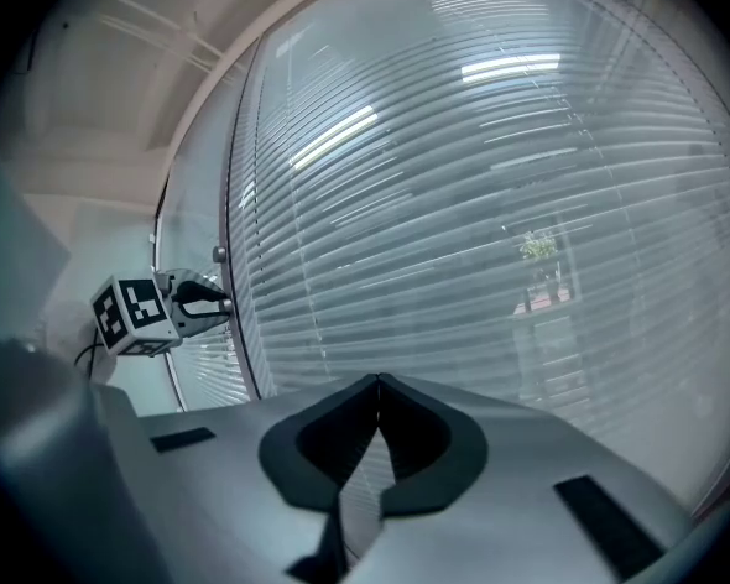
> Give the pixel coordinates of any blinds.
(512, 230)
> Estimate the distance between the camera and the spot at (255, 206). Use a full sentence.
The distance between the lens and the spot at (255, 206) is 27.3cm.
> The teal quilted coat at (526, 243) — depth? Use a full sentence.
I'd need a view that shows the teal quilted coat, and this one doesn't.
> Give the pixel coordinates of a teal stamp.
I don't see the teal stamp anywhere in the frame.
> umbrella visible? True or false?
False.
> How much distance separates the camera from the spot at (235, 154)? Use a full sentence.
The range from the camera to the spot at (235, 154) is 30.8cm.
